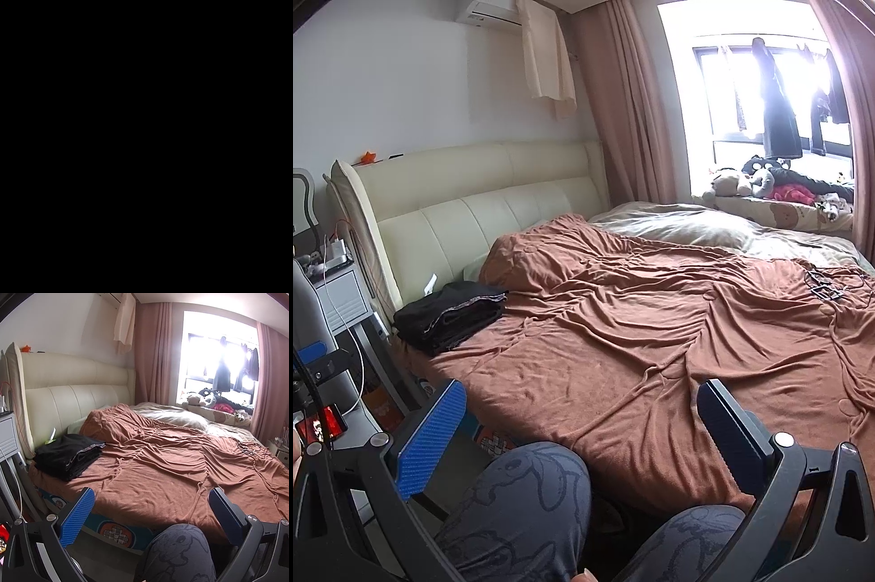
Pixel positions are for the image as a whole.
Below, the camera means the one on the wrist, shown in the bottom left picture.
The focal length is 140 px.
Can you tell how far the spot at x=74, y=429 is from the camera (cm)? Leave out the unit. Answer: 85.8
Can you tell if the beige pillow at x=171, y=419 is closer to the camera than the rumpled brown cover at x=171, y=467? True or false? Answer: false
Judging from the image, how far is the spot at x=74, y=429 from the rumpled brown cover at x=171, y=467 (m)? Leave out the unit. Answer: 0.680
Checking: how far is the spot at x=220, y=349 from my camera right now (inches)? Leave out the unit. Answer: 66.1
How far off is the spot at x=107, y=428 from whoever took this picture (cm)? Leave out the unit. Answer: 83.8
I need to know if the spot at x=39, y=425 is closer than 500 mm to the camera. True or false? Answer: false
